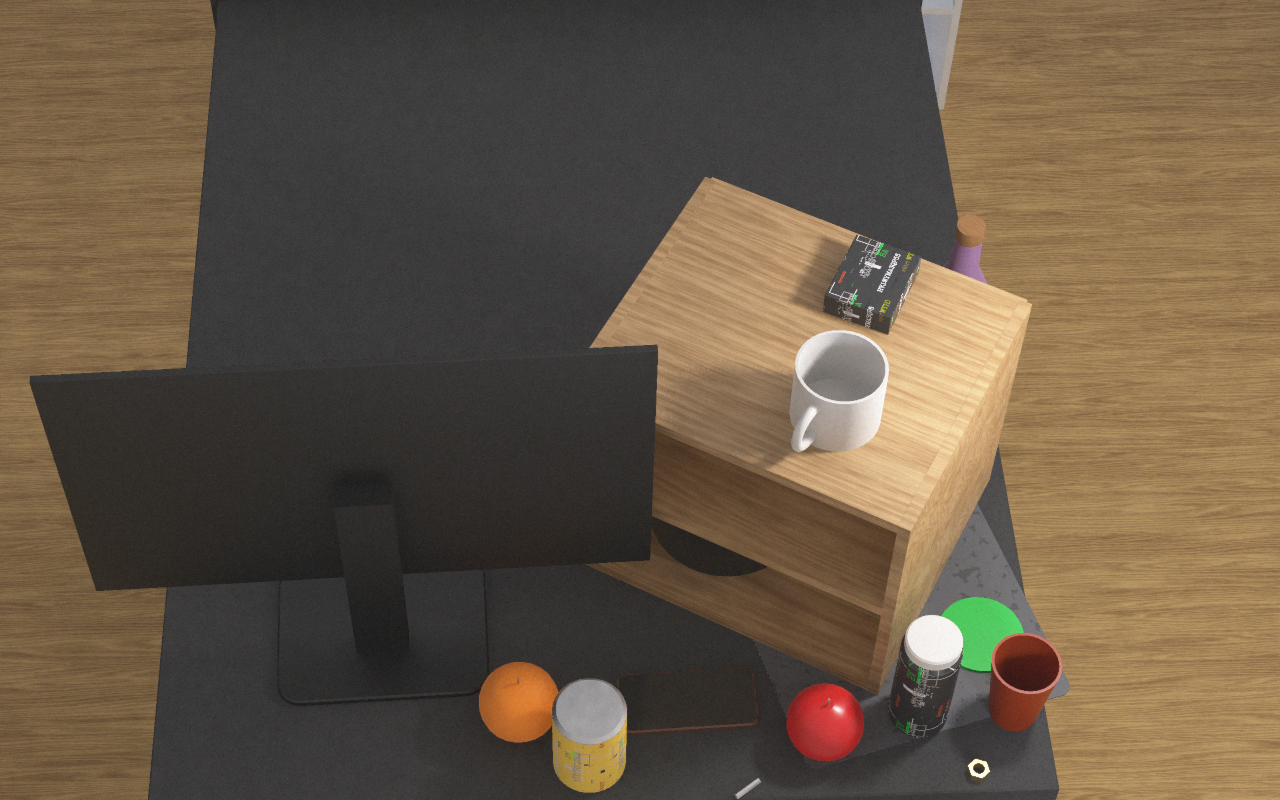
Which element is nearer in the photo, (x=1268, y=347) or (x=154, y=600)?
(x=154, y=600)

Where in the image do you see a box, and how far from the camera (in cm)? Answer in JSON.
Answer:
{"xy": [871, 284], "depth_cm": 228.5}

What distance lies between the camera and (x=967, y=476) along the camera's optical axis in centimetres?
236.7

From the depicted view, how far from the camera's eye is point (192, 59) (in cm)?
415.9

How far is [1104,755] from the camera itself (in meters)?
3.335

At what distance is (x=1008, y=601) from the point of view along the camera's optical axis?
245.8cm

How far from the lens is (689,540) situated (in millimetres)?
2417

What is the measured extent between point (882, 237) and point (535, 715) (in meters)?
0.803

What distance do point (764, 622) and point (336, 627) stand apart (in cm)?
45.2

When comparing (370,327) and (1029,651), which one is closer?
(1029,651)

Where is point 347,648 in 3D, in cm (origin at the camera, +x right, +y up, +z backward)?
(-30.6, -26.0, -239.8)

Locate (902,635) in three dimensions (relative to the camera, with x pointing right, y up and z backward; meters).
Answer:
(0.273, -0.245, -2.382)

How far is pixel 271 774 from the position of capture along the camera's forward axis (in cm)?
231.9

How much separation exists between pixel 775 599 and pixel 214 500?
613 mm

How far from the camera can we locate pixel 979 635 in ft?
7.962

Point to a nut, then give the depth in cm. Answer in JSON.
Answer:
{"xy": [978, 765], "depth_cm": 233.4}

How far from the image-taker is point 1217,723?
11.058 ft

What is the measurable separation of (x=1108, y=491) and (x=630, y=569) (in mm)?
1382

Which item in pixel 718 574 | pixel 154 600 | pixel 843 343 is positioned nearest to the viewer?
pixel 843 343
